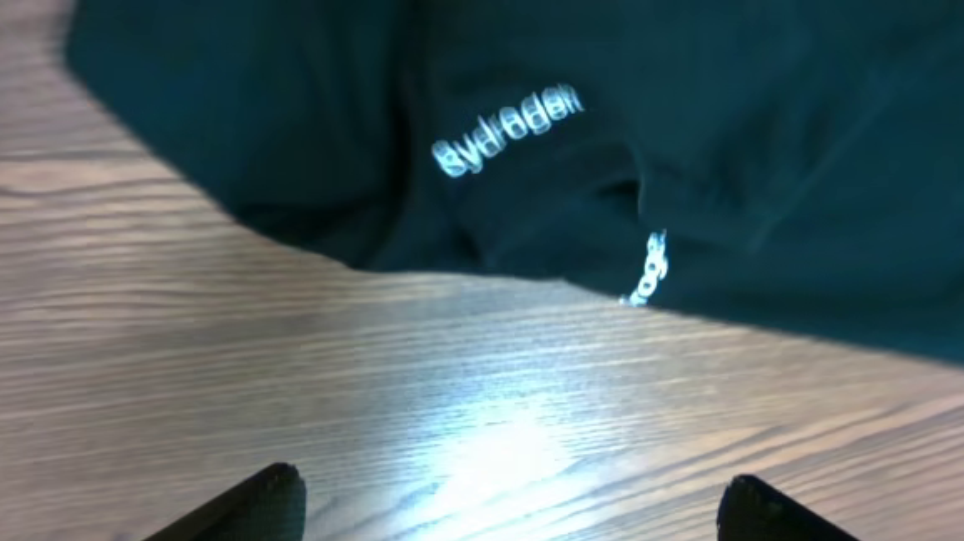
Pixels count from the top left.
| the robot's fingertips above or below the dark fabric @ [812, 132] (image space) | below |
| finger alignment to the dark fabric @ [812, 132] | right: 12.9 cm, then up: 3.5 cm |
